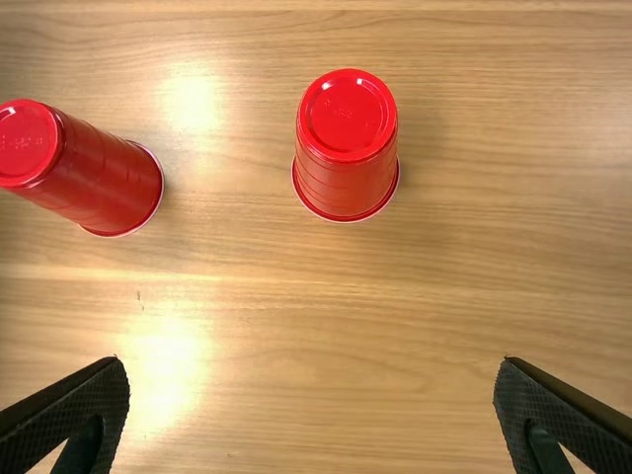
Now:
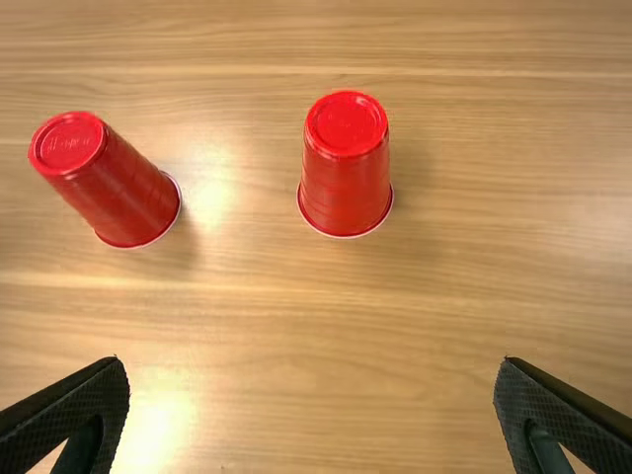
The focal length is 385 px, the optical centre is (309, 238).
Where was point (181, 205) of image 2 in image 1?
[164, 185]
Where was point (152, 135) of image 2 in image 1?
[123, 98]
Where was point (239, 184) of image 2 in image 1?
[226, 158]
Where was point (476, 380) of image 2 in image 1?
[478, 373]
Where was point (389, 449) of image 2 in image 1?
[388, 438]
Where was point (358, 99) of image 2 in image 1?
[362, 80]
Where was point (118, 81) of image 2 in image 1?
[74, 24]
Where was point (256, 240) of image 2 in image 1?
[249, 225]
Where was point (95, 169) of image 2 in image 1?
[59, 171]
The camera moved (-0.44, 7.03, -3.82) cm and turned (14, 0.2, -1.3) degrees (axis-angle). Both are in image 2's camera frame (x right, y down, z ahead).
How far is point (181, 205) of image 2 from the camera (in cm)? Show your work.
In image 1: (164, 185)
Lens distortion: small
With the camera's turn undone = (164, 185) rotated by (-14, -0.2, 1.3) degrees = (163, 276)
Shift in y = 276 - 205 = 71 px
Pixels from centre = 276 - 238 = 38 px
Depth = (focal length * move down - pixels from centre * move ahead) / shift = (385 * 7.03 - 38 * (-3.82)) / 71 = (2706.55 - (-145.16)) / 71 = 2851.71 / 71 = 40.2 cm
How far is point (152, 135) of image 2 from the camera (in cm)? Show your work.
In image 1: (123, 98)
Lens distortion: small
With the camera's turn undone = (123, 98) rotated by (-14, -0.2, 1.3) degrees = (134, 194)
Shift in y = 194 - 135 = 59 px
Pixels from centre = 194 - 238 = -44 px
Depth = (focal length * move down - pixels from centre * move ahead) / shift = (385 * 7.03 - (-44) * (-3.82)) / 59 = (2706.55 - 168.08) / 59 = 2538.47 / 59 = 43.0 cm
